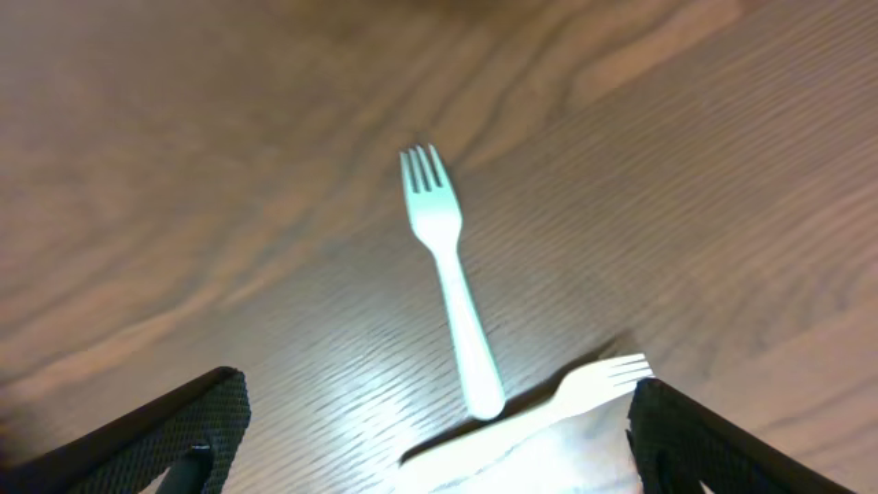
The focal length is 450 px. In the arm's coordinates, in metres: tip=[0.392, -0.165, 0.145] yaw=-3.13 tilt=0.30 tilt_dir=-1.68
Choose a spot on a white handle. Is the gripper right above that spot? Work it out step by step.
White handle: at (480, 378)
Where the gripper would land: (425, 271)
Offset right in the picture ≈ 0.031 m
Offset up in the picture ≈ -0.060 m
Picture right, in the arm's axes = (cos(yaw), sin(yaw)) = (cos(-3.13), sin(-3.13)) = (-1.000, -0.012)
Picture up, in the arm's axes = (-sin(yaw), cos(yaw)) = (0.012, -1.000)
Move = offset right × picture right + offset up × picture up = 0.031 × (-1.000, -0.012) + (-0.060) × (0.012, -1.000) = (-0.032, 0.060) m
Target = tip + move = (0.392, -0.165) + (-0.032, 0.060) = (0.360, -0.105) m
Distance to move = √((-0.032)² + 0.060²) = 0.068 m
Lined up (within 0.02 m)? 0.068 ≥ 0.02, so no
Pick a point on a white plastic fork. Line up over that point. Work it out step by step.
White plastic fork: at (431, 201)
Where the gripper would land: (425, 271)
Offset right in the picture ≈ 0.003 m
Offset up in the picture ≈ 0.039 m
Picture right, in the arm's axes = (cos(yaw), sin(yaw)) = (cos(-3.13), sin(-3.13)) = (-1.000, -0.012)
Picture up, in the arm's axes = (-sin(yaw), cos(yaw)) = (0.012, -1.000)
Move = offset right × picture right + offset up × picture up = 0.003 × (-1.000, -0.012) + 0.039 × (0.012, -1.000) = (-0.003, -0.039) m
Target = tip + move = (0.392, -0.165) + (-0.003, -0.039) = (0.389, -0.204) m
Distance to move = √((-0.003)² + (-0.039)²) = 0.039 m
Lined up before moving (within 0.02 m)? 0.039 ≥ 0.02, so no
